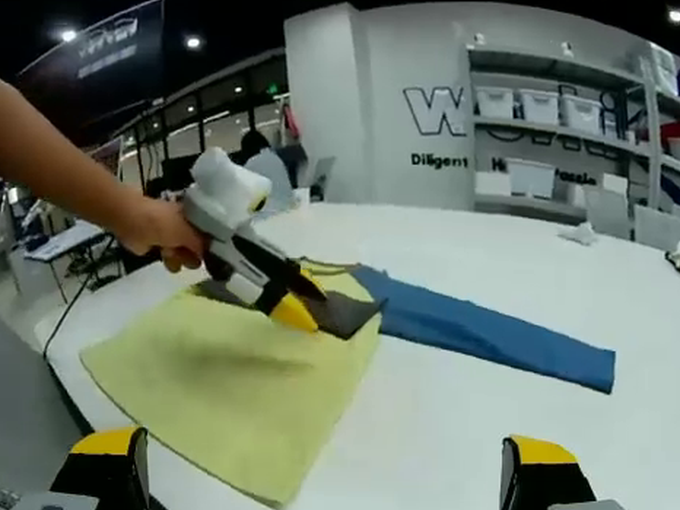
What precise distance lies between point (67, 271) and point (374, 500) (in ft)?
15.616

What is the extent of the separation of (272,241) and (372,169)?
221.2cm

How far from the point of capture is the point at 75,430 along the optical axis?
0.697ft

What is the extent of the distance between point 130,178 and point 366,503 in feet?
22.324

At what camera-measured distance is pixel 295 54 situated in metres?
2.554

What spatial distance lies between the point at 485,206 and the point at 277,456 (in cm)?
259.1

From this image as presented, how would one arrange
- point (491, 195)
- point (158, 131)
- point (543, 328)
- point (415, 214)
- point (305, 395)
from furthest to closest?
point (158, 131) > point (491, 195) > point (415, 214) > point (543, 328) > point (305, 395)

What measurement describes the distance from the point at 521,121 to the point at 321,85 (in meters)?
1.748

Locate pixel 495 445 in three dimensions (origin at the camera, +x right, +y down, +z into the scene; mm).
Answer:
(129, 146, 191)

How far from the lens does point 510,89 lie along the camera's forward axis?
5.574 ft

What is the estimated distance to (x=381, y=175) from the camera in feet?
9.354

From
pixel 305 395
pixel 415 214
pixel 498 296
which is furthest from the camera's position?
pixel 415 214

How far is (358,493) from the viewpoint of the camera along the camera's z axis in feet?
0.541

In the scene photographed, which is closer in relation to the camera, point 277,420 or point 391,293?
point 277,420

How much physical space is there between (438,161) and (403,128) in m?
0.429

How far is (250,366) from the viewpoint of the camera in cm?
30.8

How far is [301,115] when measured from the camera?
2.730 m

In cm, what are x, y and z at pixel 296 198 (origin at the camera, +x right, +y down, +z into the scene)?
(-17.1, -23.0, 123.7)

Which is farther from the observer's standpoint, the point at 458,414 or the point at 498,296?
the point at 498,296

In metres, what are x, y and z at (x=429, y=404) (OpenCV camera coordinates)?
(0.083, 0.131, 0.245)

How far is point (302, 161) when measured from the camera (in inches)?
109.54

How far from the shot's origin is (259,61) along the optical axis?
328.9 cm
